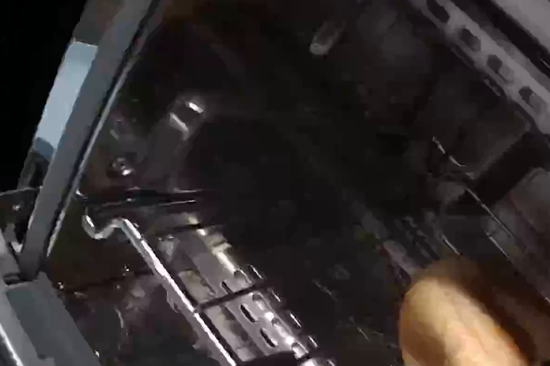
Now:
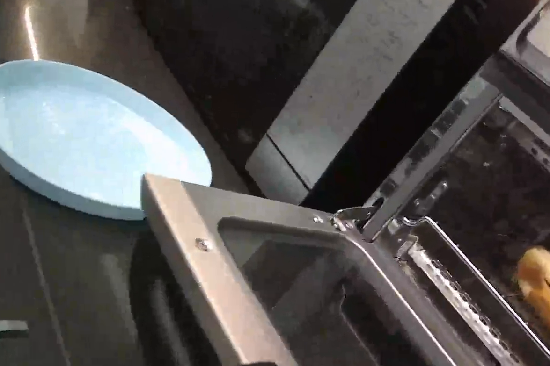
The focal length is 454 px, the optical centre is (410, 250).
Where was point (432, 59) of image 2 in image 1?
out of view
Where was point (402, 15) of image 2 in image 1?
out of view
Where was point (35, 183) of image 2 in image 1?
out of view
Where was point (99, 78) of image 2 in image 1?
out of view
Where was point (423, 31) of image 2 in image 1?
out of view
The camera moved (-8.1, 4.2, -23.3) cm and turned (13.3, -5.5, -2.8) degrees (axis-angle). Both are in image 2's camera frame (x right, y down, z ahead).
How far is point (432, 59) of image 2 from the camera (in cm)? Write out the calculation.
In image 1: out of view, so can't triangulate
Depth by eye ≈ 35.3 cm
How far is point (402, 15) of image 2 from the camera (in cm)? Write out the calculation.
In image 1: out of view, so can't triangulate
Depth by eye ≈ 35.3 cm
